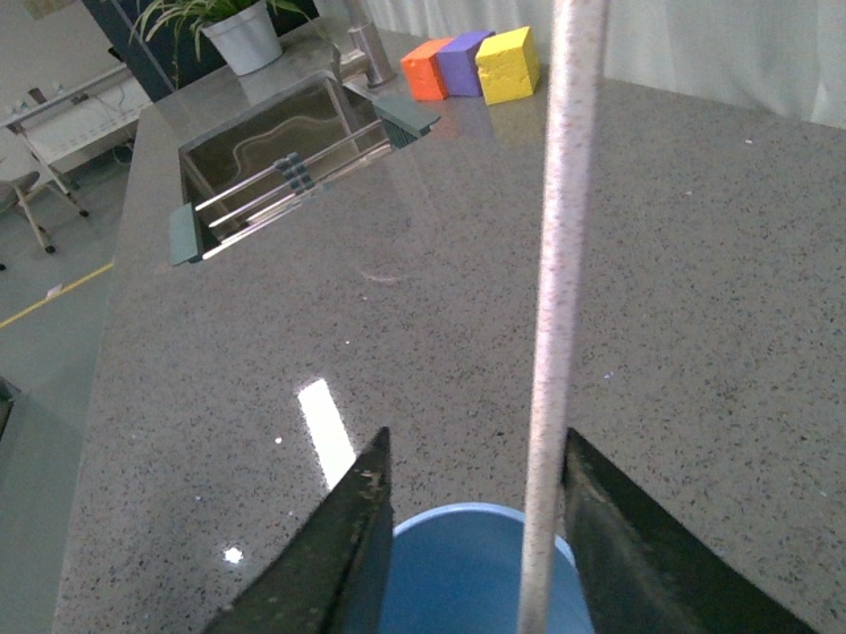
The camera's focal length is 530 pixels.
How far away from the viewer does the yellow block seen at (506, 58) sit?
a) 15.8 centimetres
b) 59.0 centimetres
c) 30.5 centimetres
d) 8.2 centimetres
b) 59.0 centimetres
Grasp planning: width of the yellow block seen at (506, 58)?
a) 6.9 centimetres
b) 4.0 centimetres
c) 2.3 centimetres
a) 6.9 centimetres
